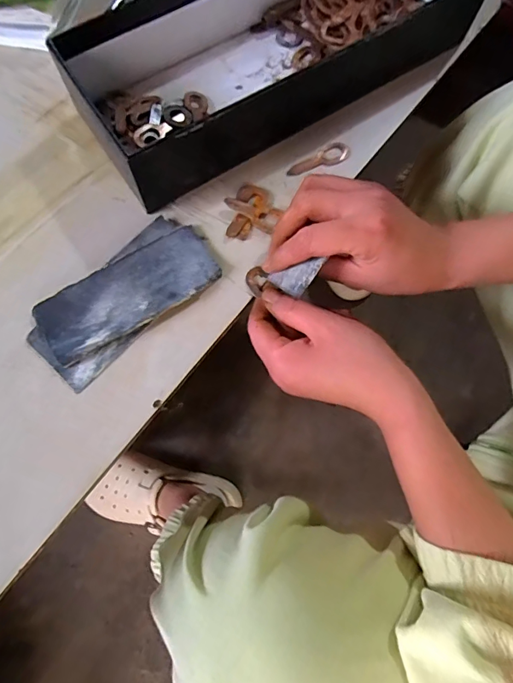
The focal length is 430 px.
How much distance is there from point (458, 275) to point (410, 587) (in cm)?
21.5

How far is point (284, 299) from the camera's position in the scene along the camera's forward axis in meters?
0.309

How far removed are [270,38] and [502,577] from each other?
1.489 feet

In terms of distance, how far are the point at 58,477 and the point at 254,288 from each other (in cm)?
19.1

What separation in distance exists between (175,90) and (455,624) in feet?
1.416

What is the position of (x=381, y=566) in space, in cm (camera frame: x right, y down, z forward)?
(8.3, 14.9, 28.3)

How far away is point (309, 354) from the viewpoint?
28.8 cm

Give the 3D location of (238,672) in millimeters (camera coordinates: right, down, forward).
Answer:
(-9, 170, 220)

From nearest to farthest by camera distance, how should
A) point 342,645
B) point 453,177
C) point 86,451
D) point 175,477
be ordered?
point 342,645, point 86,451, point 453,177, point 175,477

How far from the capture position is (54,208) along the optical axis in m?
0.342

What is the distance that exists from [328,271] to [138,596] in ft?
2.001

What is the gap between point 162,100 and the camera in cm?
36.8

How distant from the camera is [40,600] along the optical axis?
65.0 cm

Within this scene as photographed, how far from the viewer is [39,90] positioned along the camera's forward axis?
0.384 metres

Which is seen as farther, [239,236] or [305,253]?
[239,236]

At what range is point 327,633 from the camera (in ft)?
0.784

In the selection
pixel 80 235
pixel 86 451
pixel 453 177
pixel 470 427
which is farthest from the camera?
pixel 470 427

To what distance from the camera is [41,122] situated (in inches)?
14.65

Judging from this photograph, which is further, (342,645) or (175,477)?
(175,477)

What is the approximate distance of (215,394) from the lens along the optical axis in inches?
28.77

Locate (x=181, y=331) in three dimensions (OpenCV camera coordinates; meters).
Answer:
(-0.056, -0.008, 0.321)

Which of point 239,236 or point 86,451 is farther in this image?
point 239,236

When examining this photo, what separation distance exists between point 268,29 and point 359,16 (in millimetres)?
81
